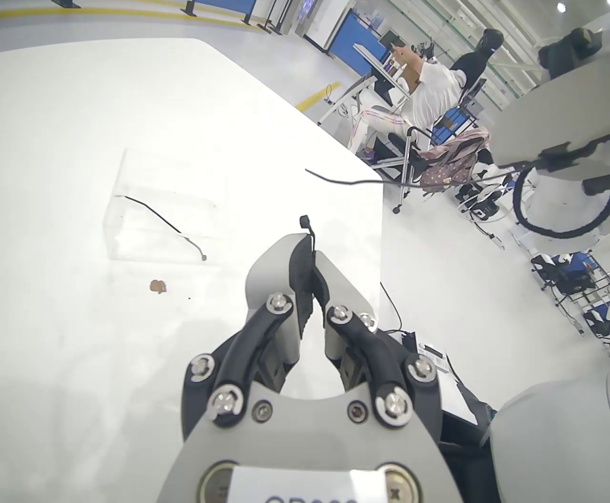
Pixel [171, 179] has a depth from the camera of 26 cm.
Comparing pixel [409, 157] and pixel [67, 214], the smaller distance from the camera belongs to pixel [67, 214].
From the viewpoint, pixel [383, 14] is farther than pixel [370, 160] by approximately 143 cm.
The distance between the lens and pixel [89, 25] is 126 cm.
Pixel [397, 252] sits 176 cm from the camera.
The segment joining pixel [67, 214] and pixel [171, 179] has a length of 10 cm.
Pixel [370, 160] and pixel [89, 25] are 233 cm apart.
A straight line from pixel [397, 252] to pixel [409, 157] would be 89 cm long.
